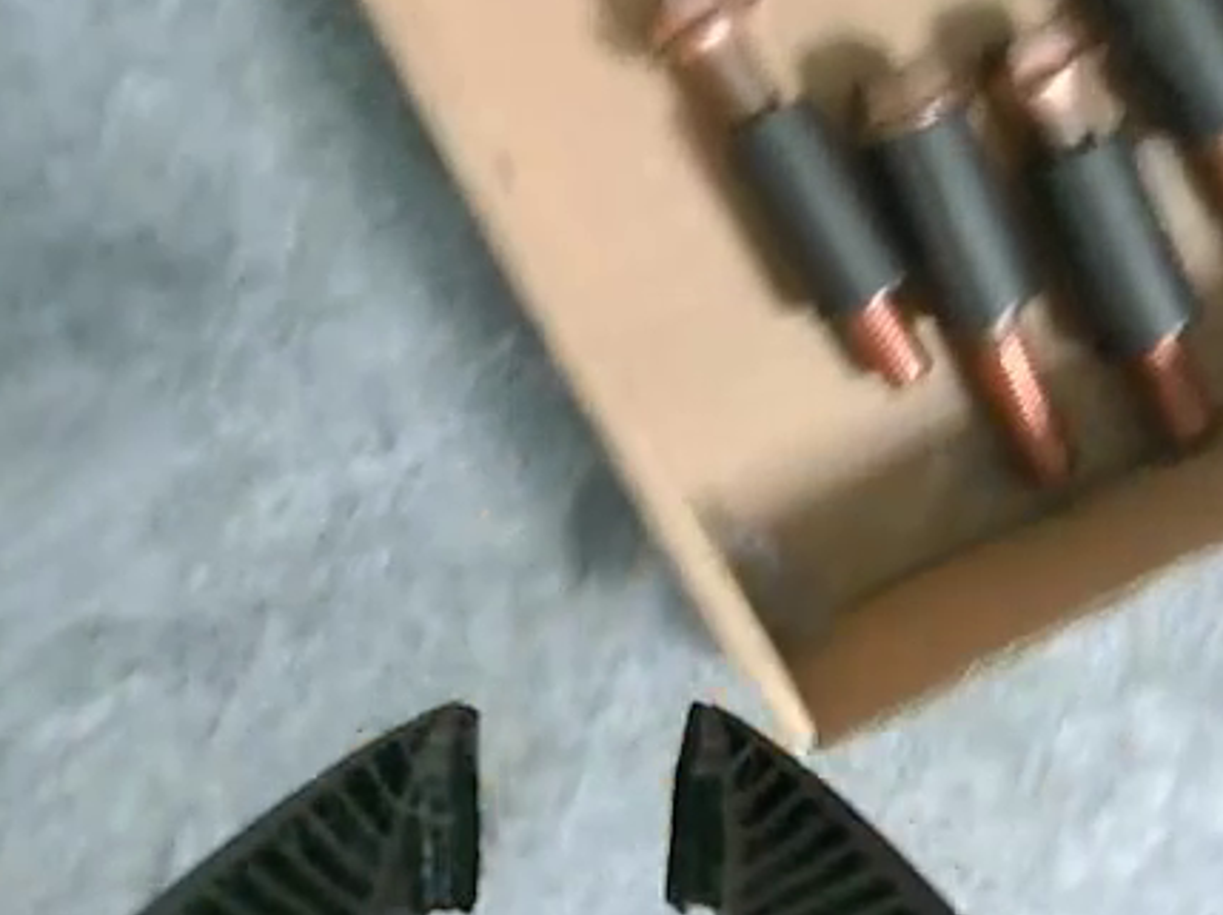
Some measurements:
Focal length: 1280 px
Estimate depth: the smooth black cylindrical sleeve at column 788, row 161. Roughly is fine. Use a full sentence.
The distance between the camera and the smooth black cylindrical sleeve at column 788, row 161 comes out to 8 inches.
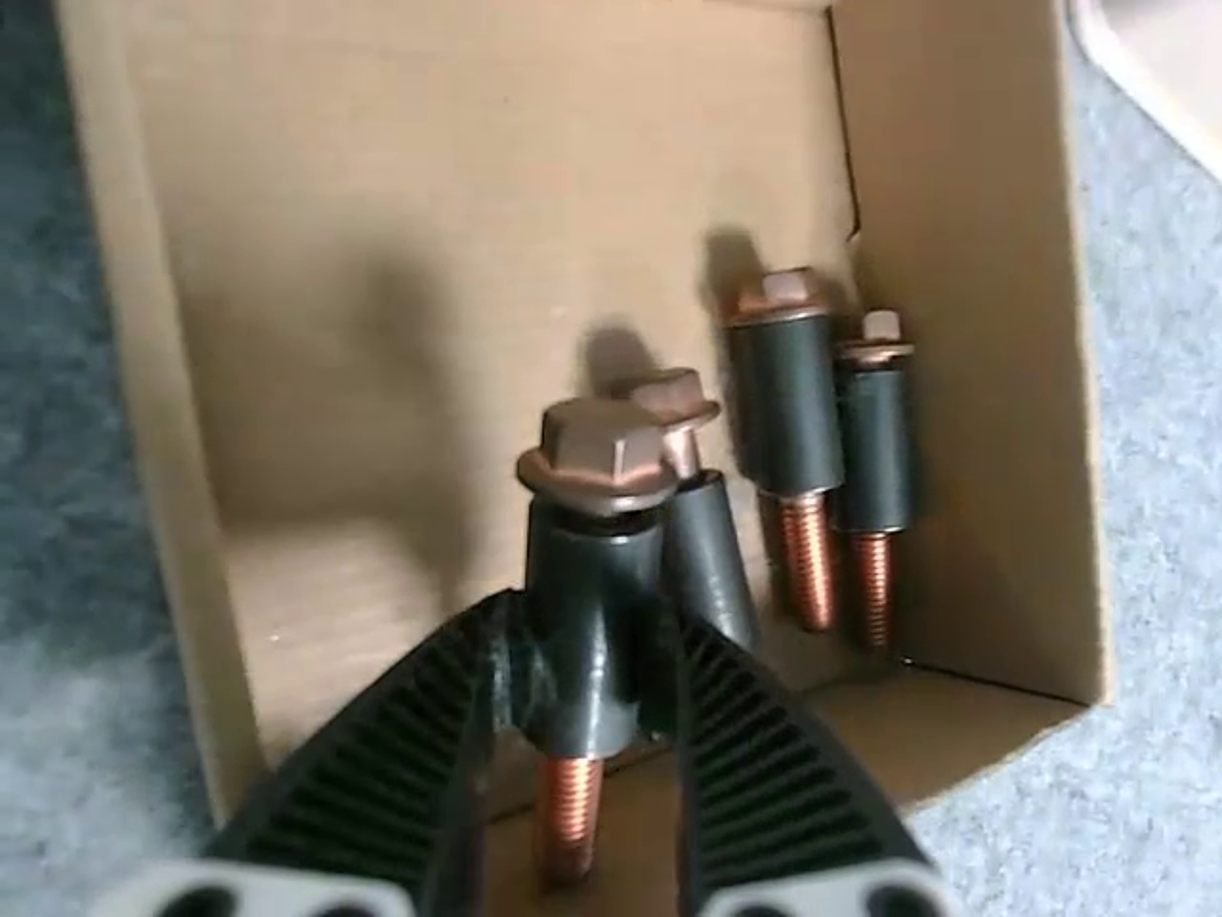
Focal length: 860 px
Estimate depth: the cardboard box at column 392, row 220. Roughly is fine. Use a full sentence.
The distance between the camera and the cardboard box at column 392, row 220 comes out to 6 inches.
